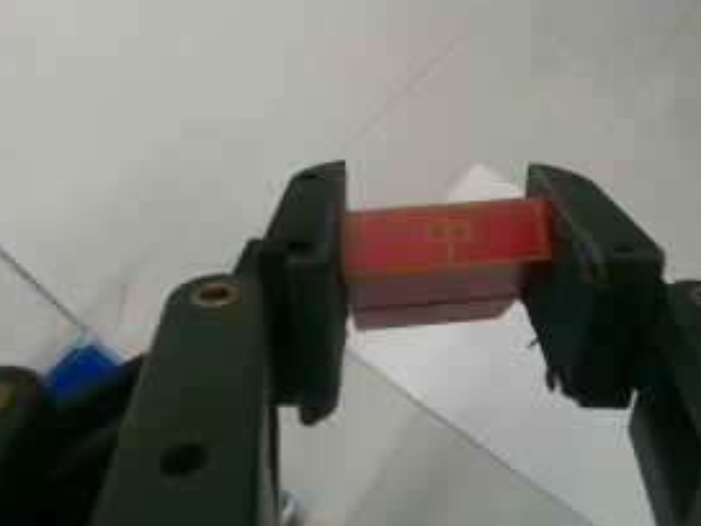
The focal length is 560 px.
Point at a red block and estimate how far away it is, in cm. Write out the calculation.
Location: (444, 261)
Endpoints: (343, 272), (549, 254)
Apparent size = sqrt((549 - 343)^2 + (272 - 254)^2) = 207 px
Actual size ≈ 2.9 cm
Depth = focal length * actual size / apparent size = 560 * 2.9 / 207 = 7.8 cm
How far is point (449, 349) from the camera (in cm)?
20.7
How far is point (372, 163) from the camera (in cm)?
24.6
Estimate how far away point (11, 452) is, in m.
0.049
